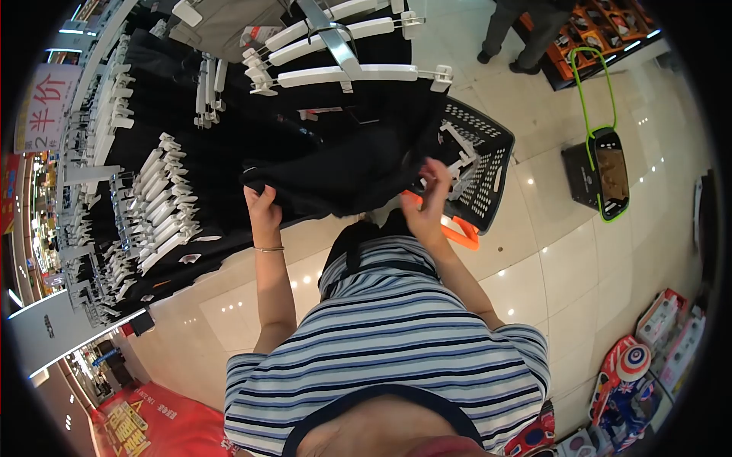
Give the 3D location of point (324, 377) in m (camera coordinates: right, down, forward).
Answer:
(-0.036, 0.146, 0.194)

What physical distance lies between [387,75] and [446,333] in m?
0.321

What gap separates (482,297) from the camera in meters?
0.383

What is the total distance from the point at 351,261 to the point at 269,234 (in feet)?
0.596

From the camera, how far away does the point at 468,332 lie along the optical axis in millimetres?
215

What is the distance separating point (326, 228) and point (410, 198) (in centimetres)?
128.7

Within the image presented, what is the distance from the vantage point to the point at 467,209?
3.374 ft

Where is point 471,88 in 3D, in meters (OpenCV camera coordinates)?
(0.726, -0.914, 1.206)

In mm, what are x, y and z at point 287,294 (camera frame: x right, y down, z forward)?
(-139, 124, 419)

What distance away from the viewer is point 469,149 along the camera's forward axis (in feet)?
3.569

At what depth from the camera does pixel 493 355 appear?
0.182 m

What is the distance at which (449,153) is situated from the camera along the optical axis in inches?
43.60

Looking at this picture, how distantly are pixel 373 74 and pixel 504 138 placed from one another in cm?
83.3

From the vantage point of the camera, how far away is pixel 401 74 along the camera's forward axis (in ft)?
0.848

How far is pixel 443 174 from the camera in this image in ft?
1.069

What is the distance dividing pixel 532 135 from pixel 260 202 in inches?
64.35

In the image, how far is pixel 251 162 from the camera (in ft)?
0.915
